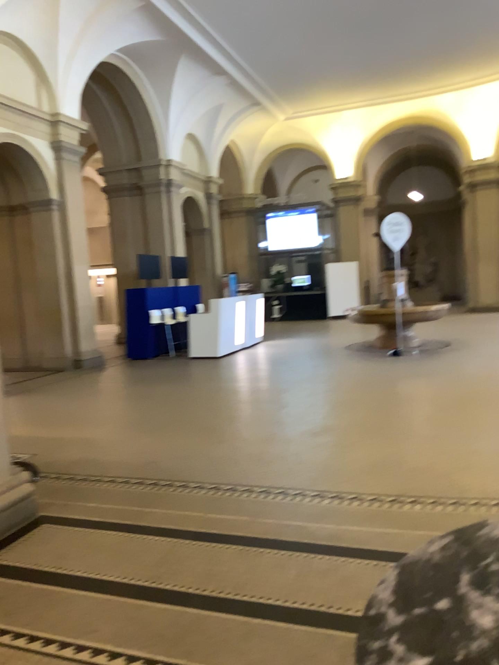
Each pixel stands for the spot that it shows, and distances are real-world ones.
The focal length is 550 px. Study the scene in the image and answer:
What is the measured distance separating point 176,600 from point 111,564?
0.54 meters

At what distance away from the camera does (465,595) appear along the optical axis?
55cm

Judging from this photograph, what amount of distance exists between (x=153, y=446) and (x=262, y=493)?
1.44 metres

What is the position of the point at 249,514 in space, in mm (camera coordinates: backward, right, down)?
(-3408, 7, 1176)

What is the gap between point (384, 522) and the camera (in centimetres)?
314

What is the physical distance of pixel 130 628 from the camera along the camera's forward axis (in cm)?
233

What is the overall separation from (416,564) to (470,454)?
387 cm

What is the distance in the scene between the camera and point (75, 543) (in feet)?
10.4

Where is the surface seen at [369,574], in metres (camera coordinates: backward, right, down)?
(-2.62, 0.58, 1.19)

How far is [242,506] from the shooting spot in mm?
3529

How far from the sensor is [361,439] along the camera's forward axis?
4719mm

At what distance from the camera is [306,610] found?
2.36 metres

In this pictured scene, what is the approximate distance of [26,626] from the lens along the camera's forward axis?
93.5 inches

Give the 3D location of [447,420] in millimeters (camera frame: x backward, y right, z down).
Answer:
(-4949, 1793, 864)

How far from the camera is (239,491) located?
3.80m
